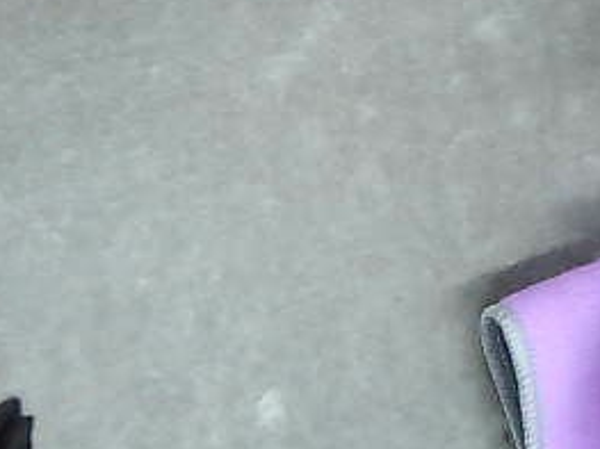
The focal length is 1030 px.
Operator: Distance of the spot at 482,90 relative to the spot at 256,327?
(A) 111 mm
(B) 41 mm
(C) 68 mm
Robot: (A) 111 mm
Operator: Calculate the distance from the spot at 582,441 to the spot at 516,292.
(A) 52 mm
(B) 170 mm
(C) 94 mm
Robot: (A) 52 mm
Operator: For this image, determine the depth of the spot at 256,327.
(A) 610 mm
(B) 94 mm
(C) 176 mm
(D) 327 mm
Robot: (D) 327 mm
